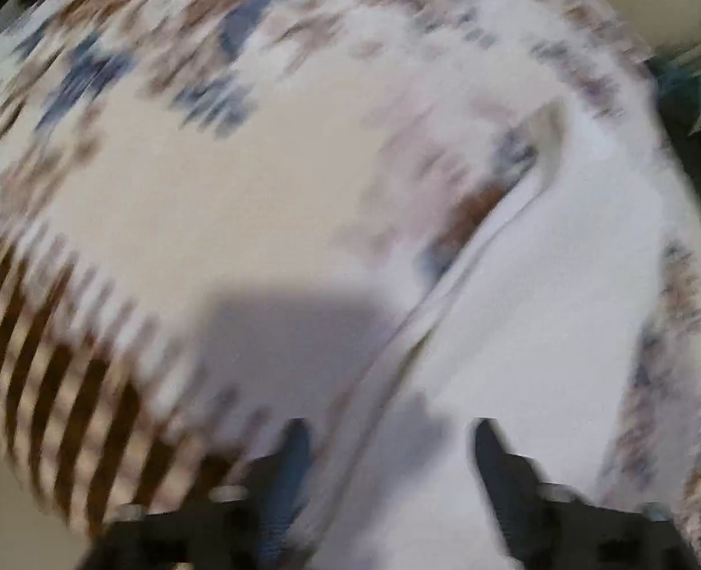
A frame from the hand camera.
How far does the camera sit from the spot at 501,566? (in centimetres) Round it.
Estimated at 19 cm.
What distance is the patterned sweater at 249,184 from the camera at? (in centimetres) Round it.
Approximately 21 cm.
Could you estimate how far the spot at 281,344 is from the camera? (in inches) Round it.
Looks like 8 in.
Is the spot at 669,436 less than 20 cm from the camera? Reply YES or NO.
NO
